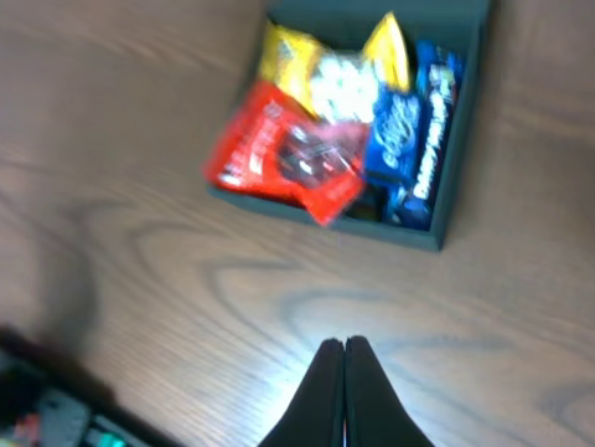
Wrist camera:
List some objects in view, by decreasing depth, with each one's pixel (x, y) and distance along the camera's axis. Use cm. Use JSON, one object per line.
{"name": "yellow snack packet", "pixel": [334, 86], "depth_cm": 36.1}
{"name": "red snack packet", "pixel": [270, 147], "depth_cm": 34.1}
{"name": "blue snack packet", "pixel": [439, 75], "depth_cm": 32.4}
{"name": "blue snack packet", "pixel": [394, 137], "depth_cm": 30.8}

